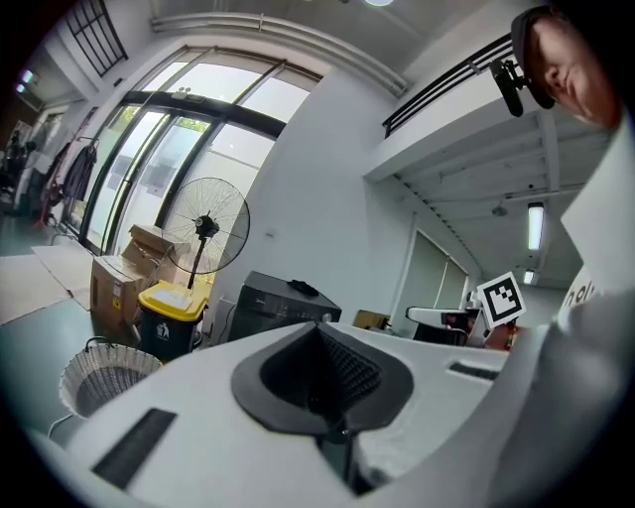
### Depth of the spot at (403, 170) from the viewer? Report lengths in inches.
Approx. 68.8 in

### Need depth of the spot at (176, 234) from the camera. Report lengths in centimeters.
Approx. 97.9 cm

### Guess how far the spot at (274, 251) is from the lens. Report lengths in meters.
Approx. 1.494 m

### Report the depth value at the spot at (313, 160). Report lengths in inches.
Approx. 62.8 in

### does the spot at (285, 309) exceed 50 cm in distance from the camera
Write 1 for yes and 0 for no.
1

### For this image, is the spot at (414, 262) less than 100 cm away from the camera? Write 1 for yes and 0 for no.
0

